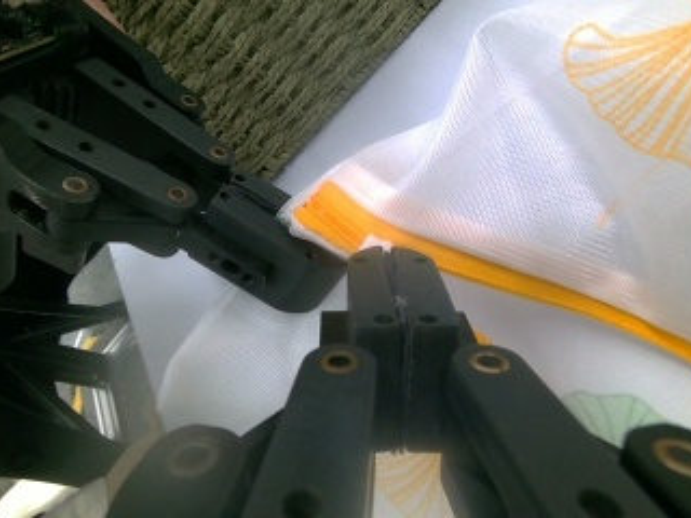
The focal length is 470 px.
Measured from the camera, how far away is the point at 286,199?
14.0 centimetres

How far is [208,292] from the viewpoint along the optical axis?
253 millimetres

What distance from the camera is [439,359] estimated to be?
0.079 m

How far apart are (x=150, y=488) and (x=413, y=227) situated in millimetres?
89

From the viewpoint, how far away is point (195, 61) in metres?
0.202

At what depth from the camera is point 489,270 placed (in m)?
0.117

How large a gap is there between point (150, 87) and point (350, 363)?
0.377 feet

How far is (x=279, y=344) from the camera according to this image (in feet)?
0.551

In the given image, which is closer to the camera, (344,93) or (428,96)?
(428,96)

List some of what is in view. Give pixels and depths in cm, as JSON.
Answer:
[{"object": "zipper", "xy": [495, 277], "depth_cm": 11.6}]

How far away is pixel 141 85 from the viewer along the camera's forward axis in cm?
14.2

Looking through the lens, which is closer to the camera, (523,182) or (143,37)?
(523,182)

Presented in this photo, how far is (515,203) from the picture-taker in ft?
0.360

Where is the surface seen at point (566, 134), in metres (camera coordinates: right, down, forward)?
(0.051, -0.029, 0.108)

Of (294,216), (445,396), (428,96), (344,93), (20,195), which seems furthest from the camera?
(344,93)

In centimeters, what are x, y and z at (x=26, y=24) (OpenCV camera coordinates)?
(-8.3, -6.1, 12.1)

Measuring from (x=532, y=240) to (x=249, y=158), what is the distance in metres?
0.167
